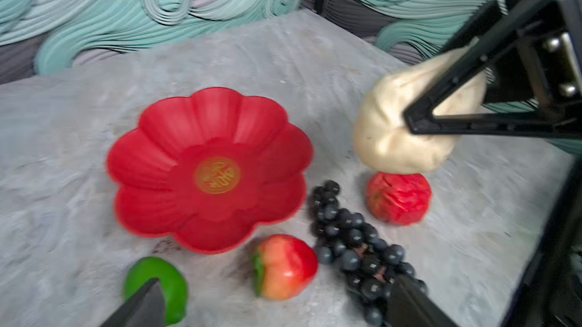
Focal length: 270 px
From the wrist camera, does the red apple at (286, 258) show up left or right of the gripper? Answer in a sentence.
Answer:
The red apple at (286, 258) lies to the gripper's right.
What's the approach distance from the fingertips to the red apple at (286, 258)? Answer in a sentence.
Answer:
Along the gripper's pointing direction, the red apple at (286, 258) lies ahead of the fingertips by 12.5 centimetres.
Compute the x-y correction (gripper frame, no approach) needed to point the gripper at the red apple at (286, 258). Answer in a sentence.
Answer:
Aligning the claw with the red apple at (286, 258) in the tool frame takes 1.2 centimetres to the right and 13.6 centimetres down.
